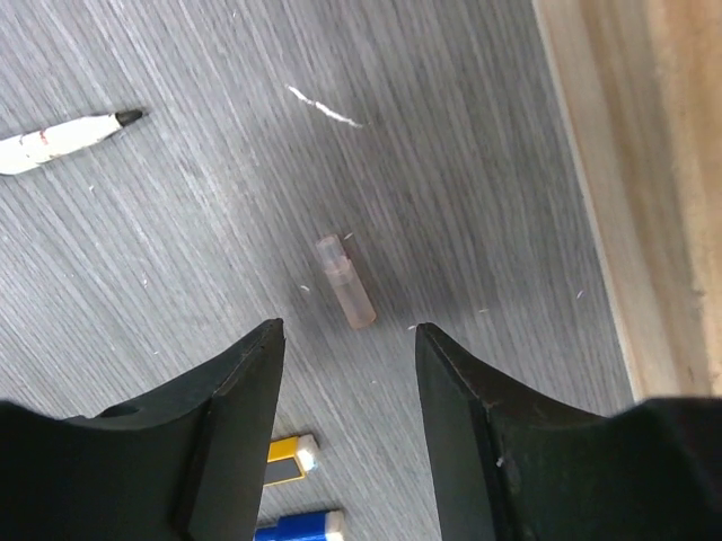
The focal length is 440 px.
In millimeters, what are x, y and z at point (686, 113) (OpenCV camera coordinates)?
(69, -34, 91)

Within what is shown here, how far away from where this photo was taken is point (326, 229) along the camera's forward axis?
0.151 m

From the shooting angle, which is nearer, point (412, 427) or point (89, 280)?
point (89, 280)

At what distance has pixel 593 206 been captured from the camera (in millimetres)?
144

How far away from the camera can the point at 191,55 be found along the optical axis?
0.129m

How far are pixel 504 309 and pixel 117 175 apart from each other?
0.141 m

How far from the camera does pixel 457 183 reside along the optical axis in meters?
0.146

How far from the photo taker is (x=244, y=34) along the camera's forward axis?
0.417 ft

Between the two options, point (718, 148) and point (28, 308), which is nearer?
point (718, 148)

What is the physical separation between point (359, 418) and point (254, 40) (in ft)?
0.467

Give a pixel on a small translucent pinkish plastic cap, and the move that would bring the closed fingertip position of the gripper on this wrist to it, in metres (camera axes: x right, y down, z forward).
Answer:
(345,295), offset (-0.001, -0.011, 0.011)

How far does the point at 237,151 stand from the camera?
0.140m

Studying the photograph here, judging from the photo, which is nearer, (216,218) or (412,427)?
(216,218)

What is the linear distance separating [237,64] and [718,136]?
0.400 feet

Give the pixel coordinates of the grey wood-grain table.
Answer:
(169, 225)

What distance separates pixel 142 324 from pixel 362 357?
0.083 meters

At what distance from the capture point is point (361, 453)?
0.190 meters

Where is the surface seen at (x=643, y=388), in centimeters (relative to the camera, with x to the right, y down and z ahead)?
(11.0, 4.3, 16.7)

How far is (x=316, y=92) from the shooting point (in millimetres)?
134
